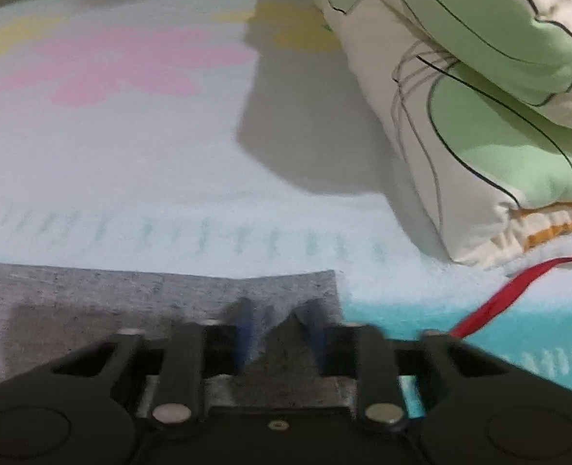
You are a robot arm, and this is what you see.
ok so the puffy quilt at (495, 68) and pixel (322, 212), which one is further away from the camera in this shot
1. the puffy quilt at (495, 68)
2. pixel (322, 212)
2. pixel (322, 212)
Can you tell how far the glossy red ribbon at (519, 281) is from the camera?
1. 0.372 metres
2. 0.264 metres
3. 0.187 metres
4. 0.525 metres
3. 0.187 metres
Give the depth of pixel (114, 219) relative to the camera.
1. 0.875 metres
2. 0.425 metres
3. 0.100 metres
4. 0.206 metres
4. 0.206 metres
how far apart pixel (114, 219) and the glossy red ribbon at (519, 281)
1. 0.131 metres
2. 0.253 metres
2. 0.253 metres
